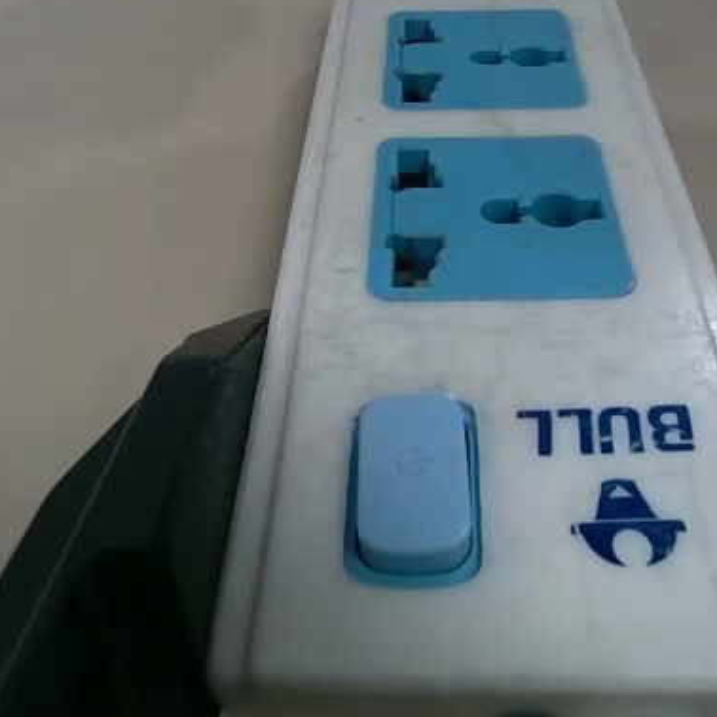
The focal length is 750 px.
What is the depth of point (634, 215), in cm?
10.0
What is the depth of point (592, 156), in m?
0.11
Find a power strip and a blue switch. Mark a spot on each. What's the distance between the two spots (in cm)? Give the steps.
Power strip: pixel (518, 496), depth ≈ 7.2 cm
Blue switch: pixel (412, 486), depth ≈ 7.0 cm
Offset across the image ≈ 1.0 cm
Depth offset = 7.2 − 7.0 = 0.2 cm
Total distance = √(offset across the image² + depth offset²) = √(1.0² + 0.2²) = 1.0 cm
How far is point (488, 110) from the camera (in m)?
0.12
